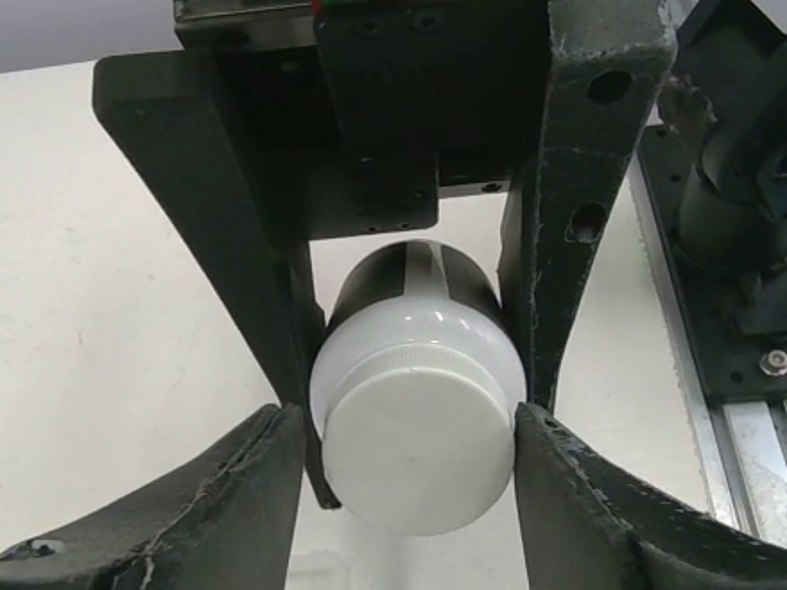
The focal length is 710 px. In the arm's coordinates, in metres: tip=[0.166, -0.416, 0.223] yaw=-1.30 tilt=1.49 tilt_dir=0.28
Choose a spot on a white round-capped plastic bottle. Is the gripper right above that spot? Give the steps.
White round-capped plastic bottle: at (416, 373)
Spot straight below the gripper: (404, 422)
Gap right in the image ≈ 0.005 m
Gap up in the image ≈ 0.002 m
Image right, in the arm's axes = (cos(yaw), sin(yaw)) = (cos(-1.30), sin(-1.30)) = (0.267, -0.964)
Image up, in the arm's axes = (-sin(yaw), cos(yaw)) = (0.964, 0.267)
Move = gap right * image right + gap up * image up = 0.005 * (0.267, -0.964) + 0.002 * (0.964, 0.267) = (0.003, -0.004) m
New position = tip + move = (0.166, -0.416) + (0.003, -0.004) = (0.169, -0.420) m
Length of the move = sqrt(0.003^2 + (-0.004)^2) = 0.005 m
Lined up (within 0.02 m)? 0.005 < 0.02, so yes
